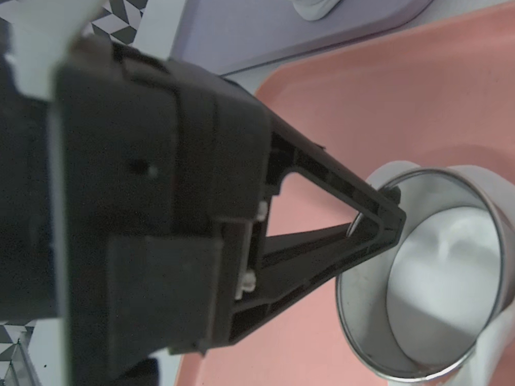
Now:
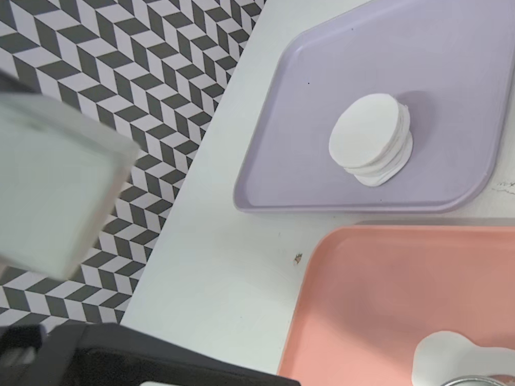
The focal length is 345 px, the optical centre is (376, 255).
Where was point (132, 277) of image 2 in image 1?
hidden
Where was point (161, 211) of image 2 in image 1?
hidden
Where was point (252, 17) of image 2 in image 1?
out of view
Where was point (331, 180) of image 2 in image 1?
[271, 26]
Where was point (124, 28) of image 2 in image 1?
out of view
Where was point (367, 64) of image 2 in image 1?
out of view
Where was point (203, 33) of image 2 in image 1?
out of view
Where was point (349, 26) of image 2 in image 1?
out of view
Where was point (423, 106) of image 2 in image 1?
out of view
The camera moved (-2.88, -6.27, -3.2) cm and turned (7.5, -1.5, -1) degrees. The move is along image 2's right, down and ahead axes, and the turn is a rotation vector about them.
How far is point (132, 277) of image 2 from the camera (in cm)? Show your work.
Same point in image 1: hidden, so can't triangulate
Estimated depth ≈ 53.5 cm
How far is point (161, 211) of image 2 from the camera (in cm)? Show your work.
Same point in image 1: hidden, so can't triangulate
Estimated depth ≈ 55.2 cm
